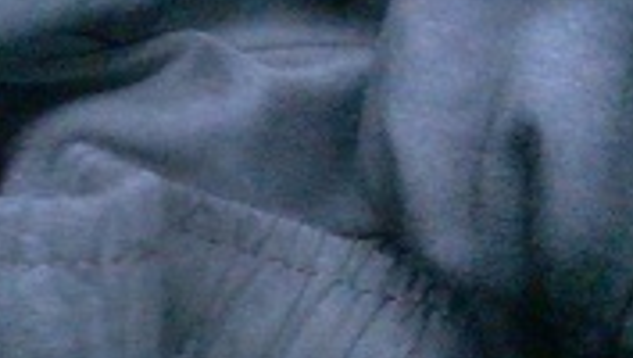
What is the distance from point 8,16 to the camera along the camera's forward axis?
94 mm

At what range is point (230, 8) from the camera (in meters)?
0.10

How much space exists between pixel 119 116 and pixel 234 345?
0.03 metres

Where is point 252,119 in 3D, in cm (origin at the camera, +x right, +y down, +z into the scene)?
(-0.8, -0.7, 9.6)

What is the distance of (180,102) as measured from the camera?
0.10m

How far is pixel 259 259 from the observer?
0.09 m

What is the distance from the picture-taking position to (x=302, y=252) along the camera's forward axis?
3.47 inches

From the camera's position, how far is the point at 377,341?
8.6 centimetres

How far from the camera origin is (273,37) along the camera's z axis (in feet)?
0.35

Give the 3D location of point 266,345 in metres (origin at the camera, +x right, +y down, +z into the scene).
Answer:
(-0.006, 0.019, 0.086)

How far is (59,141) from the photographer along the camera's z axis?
3.82 inches

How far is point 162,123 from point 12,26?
0.073 feet

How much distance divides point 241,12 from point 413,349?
50mm

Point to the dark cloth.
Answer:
[527, 166]
